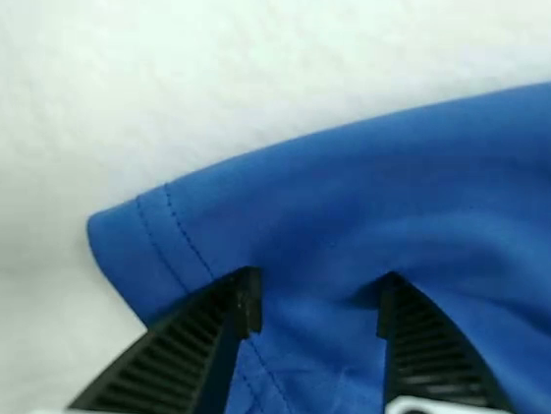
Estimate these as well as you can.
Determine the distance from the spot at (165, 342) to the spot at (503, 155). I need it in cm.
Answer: Around 9.6 cm.
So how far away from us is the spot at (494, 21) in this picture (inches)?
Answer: Around 4.3 in.
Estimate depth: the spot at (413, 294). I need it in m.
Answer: Around 0.115 m.
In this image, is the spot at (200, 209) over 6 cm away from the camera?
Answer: Yes.
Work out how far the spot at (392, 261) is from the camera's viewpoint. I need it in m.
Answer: Around 0.128 m.
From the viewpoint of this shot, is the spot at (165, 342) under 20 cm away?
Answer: Yes.
